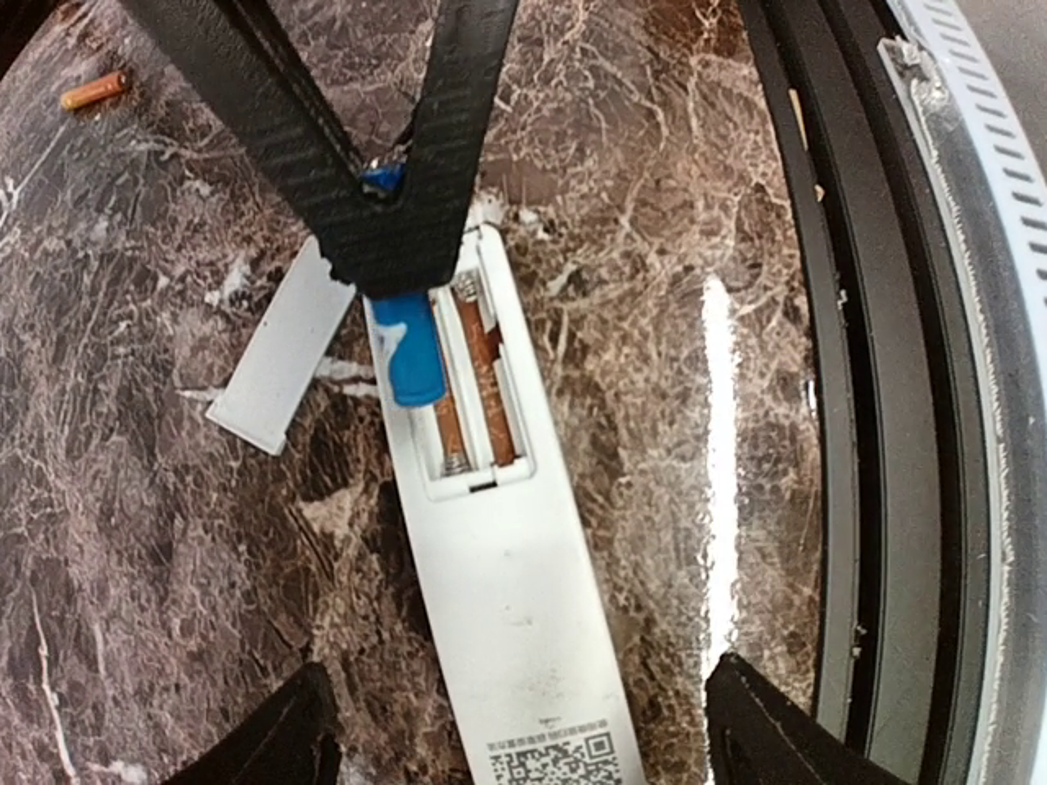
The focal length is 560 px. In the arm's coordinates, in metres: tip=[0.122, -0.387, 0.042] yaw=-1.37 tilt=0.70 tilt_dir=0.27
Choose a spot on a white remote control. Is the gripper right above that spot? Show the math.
White remote control: at (509, 607)
Where the gripper would land: (526, 679)
Error right in the picture ≈ -0.003 m
Error up in the picture ≈ 0.015 m
Picture right, in the arm's axes = (cos(yaw), sin(yaw)) = (cos(-1.37), sin(-1.37)) = (0.199, -0.980)
Picture up, in the arm's axes = (-sin(yaw), cos(yaw)) = (0.980, 0.199)
Move = error right * picture right + error up * picture up = -0.003 * (0.199, -0.980) + 0.015 * (0.980, 0.199) = (0.014, 0.006) m
Target = tip + move = (0.122, -0.387) + (0.014, 0.006) = (0.136, -0.381) m
Length of the move = sqrt(0.014^2 + 0.006^2) = 0.015 m
Lined up (within 0.02 m)? 0.015 < 0.02, so yes
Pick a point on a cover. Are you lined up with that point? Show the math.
Cover: at (287, 344)
Where the gripper would land: (526, 679)
Error right in the picture ≈ -0.066 m
Error up in the picture ≈ 0.082 m
Picture right, in the arm's axes = (cos(yaw), sin(yaw)) = (cos(-1.37), sin(-1.37)) = (0.199, -0.980)
Picture up, in the arm's axes = (-sin(yaw), cos(yaw)) = (0.980, 0.199)
Move = error right * picture right + error up * picture up = -0.066 * (0.199, -0.980) + 0.082 * (0.980, 0.199) = (0.067, 0.081) m
Target = tip + move = (0.122, -0.387) + (0.067, 0.081) = (0.189, -0.306) m
Length of the move = sqrt(0.067^2 + 0.081^2) = 0.105 m
Lined up (within 0.02 m)? 0.105 >= 0.02, so no
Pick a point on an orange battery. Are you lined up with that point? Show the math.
Orange battery: at (92, 90)
Where the gripper would land: (526, 679)
Error right in the picture ≈ -0.201 m
Error up in the picture ≈ 0.221 m
Picture right, in the arm's axes = (cos(yaw), sin(yaw)) = (cos(-1.37), sin(-1.37)) = (0.199, -0.980)
Picture up, in the arm's axes = (-sin(yaw), cos(yaw)) = (0.980, 0.199)
Move = error right * picture right + error up * picture up = -0.201 * (0.199, -0.980) + 0.221 * (0.980, 0.199) = (0.177, 0.241) m
Target = tip + move = (0.122, -0.387) + (0.177, 0.241) = (0.299, -0.146) m
Length of the move = sqrt(0.177^2 + 0.241^2) = 0.299 m
Lined up (within 0.02 m)? 0.299 >= 0.02, so no
